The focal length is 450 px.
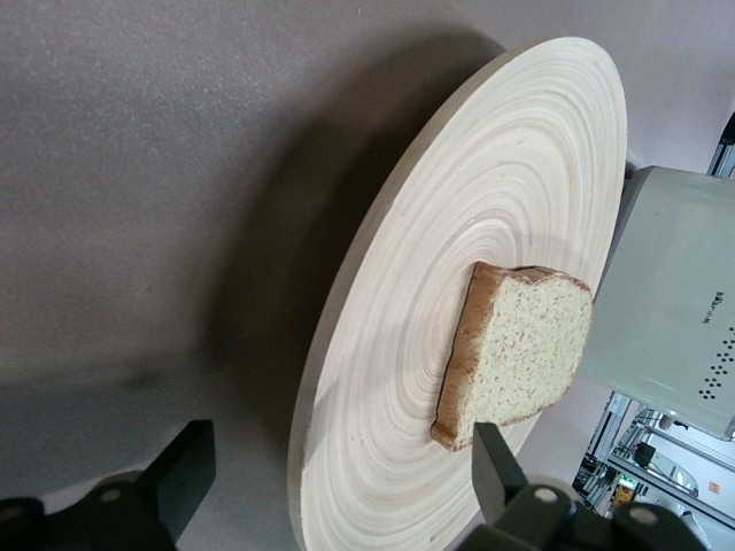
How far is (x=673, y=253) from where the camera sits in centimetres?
43.2

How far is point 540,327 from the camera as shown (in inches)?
11.43

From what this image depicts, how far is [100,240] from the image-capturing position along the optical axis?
115 mm

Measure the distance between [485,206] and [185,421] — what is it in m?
0.168

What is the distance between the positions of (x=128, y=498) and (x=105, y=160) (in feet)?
0.269

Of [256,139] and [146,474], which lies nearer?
[146,474]

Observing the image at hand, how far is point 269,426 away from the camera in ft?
0.624

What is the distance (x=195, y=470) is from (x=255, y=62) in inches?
4.87

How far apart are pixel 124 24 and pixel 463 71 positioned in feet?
0.486

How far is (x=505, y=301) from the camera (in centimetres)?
25.1

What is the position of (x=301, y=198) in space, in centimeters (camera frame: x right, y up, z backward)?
(-2.5, 3.0, -16.1)

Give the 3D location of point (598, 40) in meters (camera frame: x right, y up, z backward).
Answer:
(0.159, 0.168, -0.308)

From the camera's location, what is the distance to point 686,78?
0.542m

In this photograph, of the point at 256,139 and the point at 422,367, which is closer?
the point at 256,139

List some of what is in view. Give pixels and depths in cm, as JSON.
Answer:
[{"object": "toast", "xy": [524, 346], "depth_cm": 28.4}]

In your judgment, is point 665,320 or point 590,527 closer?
point 590,527

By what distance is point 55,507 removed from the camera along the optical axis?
0.430 ft

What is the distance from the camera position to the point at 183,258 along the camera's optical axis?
5.29 inches
